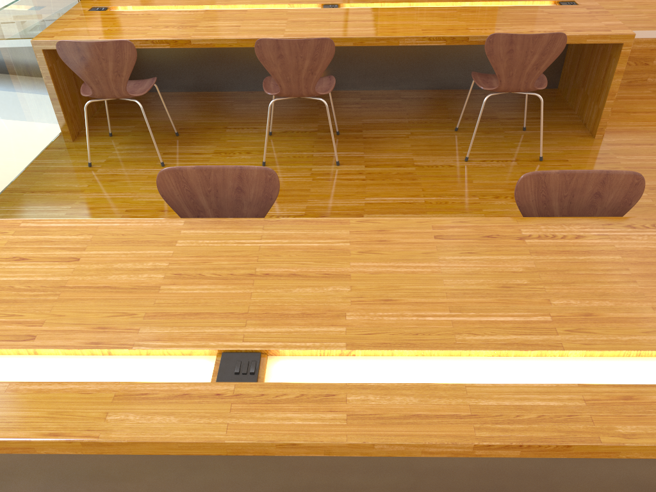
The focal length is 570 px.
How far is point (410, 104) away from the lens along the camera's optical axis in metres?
3.73

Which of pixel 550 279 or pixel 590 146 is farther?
pixel 590 146

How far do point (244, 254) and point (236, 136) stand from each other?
1.99 meters

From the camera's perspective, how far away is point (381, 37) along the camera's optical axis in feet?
9.77

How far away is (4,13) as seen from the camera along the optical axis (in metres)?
2.92

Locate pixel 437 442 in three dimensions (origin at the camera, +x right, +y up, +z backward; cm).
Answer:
(21, -38, -111)

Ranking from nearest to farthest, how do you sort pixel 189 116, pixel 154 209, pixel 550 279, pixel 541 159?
pixel 550 279 → pixel 154 209 → pixel 541 159 → pixel 189 116

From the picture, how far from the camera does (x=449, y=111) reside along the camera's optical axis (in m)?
3.63

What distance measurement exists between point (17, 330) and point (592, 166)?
284cm

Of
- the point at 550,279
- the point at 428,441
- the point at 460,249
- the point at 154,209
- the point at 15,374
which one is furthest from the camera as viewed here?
the point at 154,209

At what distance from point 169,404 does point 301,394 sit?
28cm

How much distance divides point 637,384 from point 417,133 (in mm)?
2409

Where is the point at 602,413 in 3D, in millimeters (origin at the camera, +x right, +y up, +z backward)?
(558, -341, -1156)

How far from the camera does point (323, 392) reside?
121 cm

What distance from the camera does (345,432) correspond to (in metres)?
1.13

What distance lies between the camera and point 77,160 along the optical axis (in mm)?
3225

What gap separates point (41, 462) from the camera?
3.94 feet

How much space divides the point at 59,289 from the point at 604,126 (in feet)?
9.89

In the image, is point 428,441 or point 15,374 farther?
point 15,374

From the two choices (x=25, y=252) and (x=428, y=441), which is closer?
(x=428, y=441)

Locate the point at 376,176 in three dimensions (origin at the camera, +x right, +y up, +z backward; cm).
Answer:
(26, 37, -303)

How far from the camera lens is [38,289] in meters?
1.48

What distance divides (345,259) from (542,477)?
2.31 ft
